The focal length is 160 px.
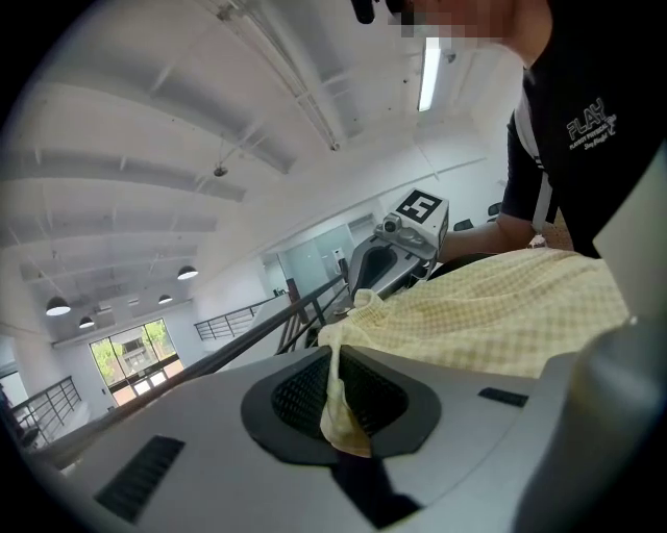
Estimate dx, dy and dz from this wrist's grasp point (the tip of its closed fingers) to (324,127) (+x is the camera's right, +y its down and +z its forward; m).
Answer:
(-0.174, -2.412, 2.040)

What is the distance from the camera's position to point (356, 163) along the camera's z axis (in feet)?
9.362

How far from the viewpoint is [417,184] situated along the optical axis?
2672 mm

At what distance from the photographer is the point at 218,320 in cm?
520.4

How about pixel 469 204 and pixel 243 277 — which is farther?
pixel 243 277

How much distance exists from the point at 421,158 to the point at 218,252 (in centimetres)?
604.4

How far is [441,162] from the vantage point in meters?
2.402

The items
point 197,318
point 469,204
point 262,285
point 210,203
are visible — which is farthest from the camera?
point 197,318

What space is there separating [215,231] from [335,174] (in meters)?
4.085

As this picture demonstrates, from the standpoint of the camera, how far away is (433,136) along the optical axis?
2.310 metres

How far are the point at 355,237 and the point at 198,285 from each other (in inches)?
254.10

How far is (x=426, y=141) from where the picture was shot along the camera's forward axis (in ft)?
7.771

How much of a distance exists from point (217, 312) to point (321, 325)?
5.983 meters

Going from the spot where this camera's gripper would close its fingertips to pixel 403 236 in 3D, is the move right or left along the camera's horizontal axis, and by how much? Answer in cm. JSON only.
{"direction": "right", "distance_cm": 8.3}

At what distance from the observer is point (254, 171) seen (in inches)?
114.85

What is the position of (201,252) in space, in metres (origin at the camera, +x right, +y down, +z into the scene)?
(-4.762, -0.502, 4.658)

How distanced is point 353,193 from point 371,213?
1.976m

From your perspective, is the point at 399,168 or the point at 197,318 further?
the point at 197,318

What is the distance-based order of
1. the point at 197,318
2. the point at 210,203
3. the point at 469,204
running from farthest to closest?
the point at 197,318, the point at 210,203, the point at 469,204

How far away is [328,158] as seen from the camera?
296.7 centimetres

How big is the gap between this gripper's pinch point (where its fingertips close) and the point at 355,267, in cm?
10.9

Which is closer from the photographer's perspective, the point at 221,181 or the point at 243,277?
the point at 221,181

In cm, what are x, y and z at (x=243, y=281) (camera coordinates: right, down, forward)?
(-284.8, 47.8, 451.1)

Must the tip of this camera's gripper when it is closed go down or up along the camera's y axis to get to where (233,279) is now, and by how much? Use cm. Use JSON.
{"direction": "down", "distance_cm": 37.6}

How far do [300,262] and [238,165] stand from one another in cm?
388.5

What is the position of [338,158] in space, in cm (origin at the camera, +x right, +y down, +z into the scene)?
(7.8, -226.2, 291.9)

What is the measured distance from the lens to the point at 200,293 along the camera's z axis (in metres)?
5.350
